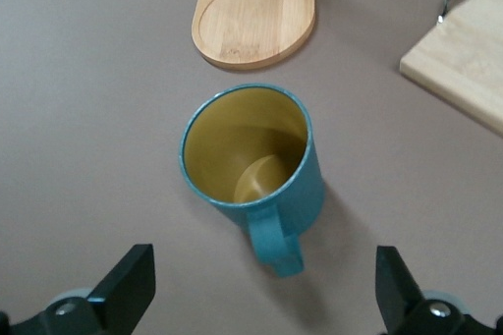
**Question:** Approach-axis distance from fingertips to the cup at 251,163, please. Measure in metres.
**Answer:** I'd say 0.160 m.

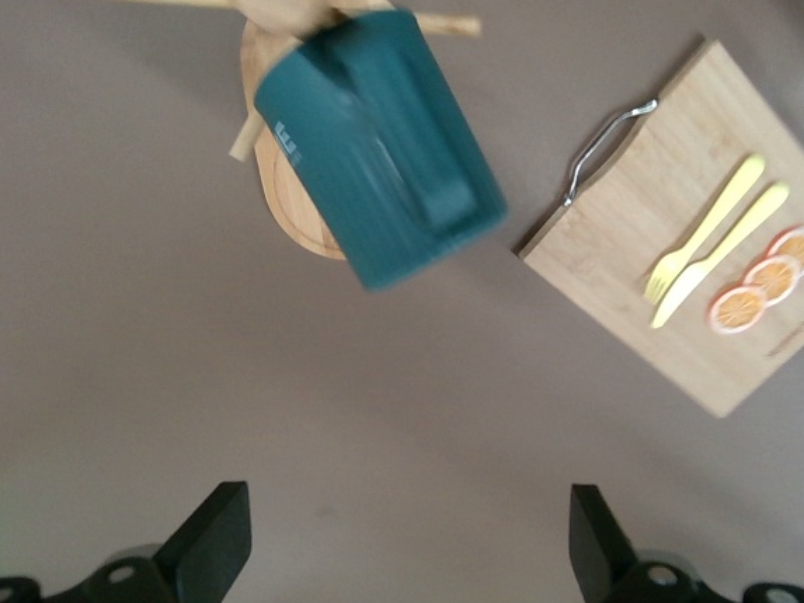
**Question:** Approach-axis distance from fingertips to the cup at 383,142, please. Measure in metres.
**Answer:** I'd say 0.045 m.

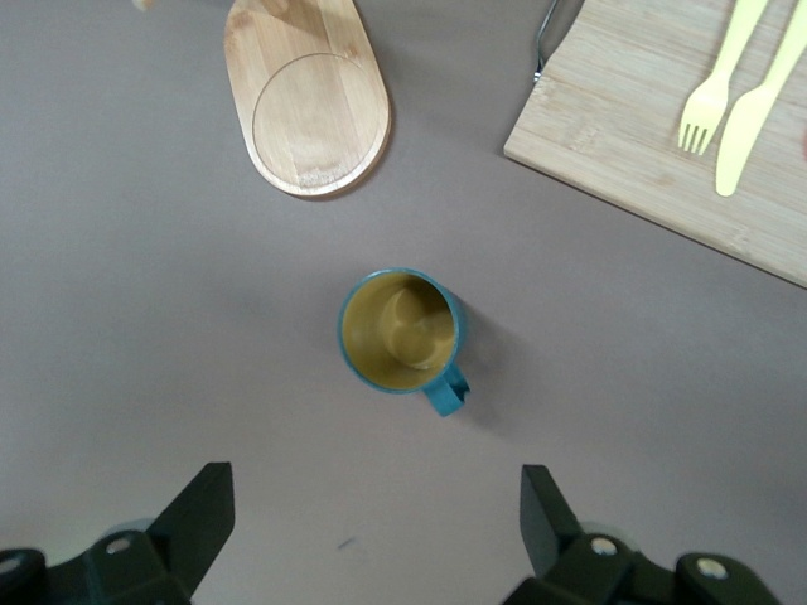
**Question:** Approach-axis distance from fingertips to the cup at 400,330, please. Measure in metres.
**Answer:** I'd say 0.258 m.

